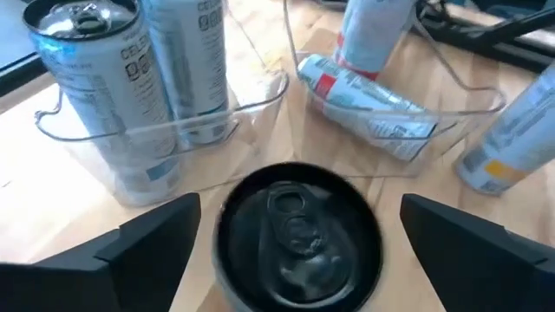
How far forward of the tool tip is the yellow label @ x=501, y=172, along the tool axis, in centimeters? Something like 15 cm.
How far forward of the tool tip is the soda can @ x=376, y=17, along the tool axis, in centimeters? Something like 23 cm.
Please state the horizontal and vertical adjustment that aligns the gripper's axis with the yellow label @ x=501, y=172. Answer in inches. Move 8 in right and 2 in down.
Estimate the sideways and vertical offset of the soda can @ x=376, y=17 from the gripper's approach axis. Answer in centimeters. You'd move 9 cm right and 9 cm up.
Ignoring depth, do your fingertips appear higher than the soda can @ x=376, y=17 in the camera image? No.
